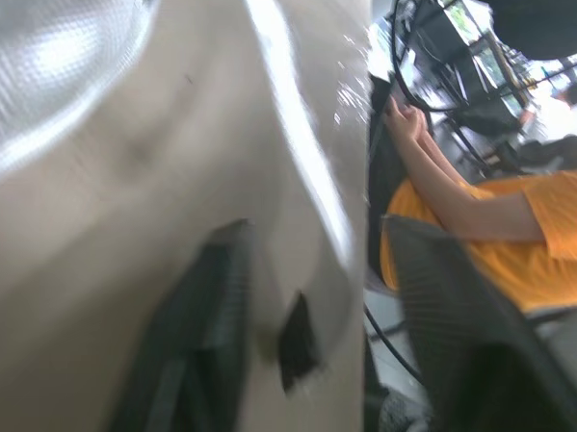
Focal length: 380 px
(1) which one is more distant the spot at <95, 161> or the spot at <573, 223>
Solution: the spot at <573, 223>
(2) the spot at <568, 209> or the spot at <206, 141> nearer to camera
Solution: the spot at <206, 141>
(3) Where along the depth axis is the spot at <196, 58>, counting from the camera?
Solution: 0.126 metres
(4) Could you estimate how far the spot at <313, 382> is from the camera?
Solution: 0.094 metres
